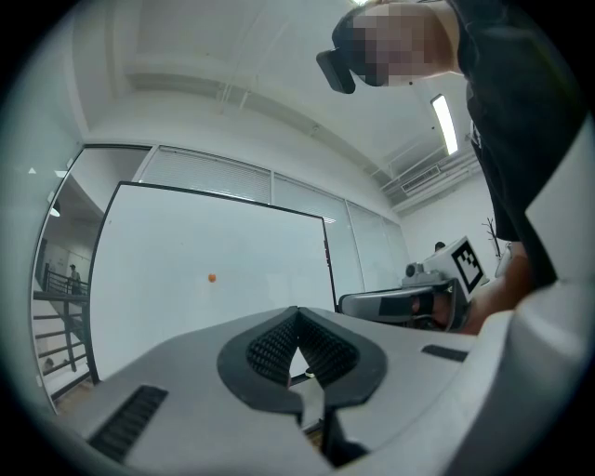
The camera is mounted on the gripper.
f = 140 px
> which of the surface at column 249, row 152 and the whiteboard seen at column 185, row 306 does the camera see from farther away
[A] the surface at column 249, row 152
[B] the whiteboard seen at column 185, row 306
A
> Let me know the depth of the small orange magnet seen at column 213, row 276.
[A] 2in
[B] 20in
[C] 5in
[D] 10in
B
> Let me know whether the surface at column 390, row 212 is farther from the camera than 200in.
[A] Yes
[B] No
B
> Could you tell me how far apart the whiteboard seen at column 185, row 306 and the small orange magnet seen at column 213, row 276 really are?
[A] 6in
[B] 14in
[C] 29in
A
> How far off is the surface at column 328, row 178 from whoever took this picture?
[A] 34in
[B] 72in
B
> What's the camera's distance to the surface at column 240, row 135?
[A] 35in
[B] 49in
B
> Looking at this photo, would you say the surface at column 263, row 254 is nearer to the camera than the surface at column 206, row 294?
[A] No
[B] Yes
A
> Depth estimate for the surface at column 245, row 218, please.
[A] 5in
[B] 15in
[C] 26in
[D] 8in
C
